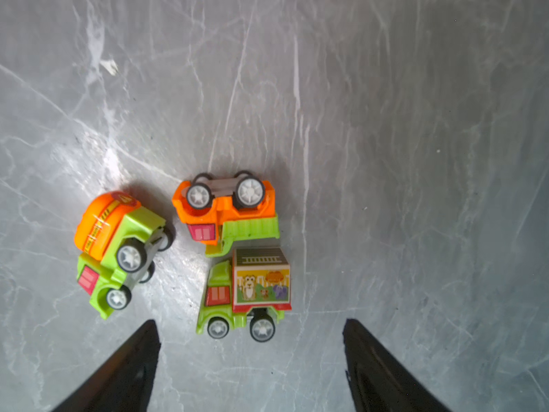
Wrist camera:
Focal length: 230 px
> From the camera's point of view, which is nearer: the spot at pixel column 198, row 219 or the spot at pixel column 357, row 50?
the spot at pixel column 198, row 219
> Where along the depth axis is the green box truck at column 242, row 296, counting from the camera, in centimeters?
11.6 centimeters
> Give me the depth of the orange truck at column 225, row 210. Give it in centimeters.
10.5 centimeters
> Along the viewing direction, how far away is the spot at pixel column 240, row 236, in centimeters?
10.9 centimeters
> How much distance separates the camera from the spot at pixel column 408, row 353, in centimeters?
18.5 centimeters
> Tell me the distance from the viewpoint to the spot at pixel column 20, row 199. Give it in centimeters.
10.8 centimeters
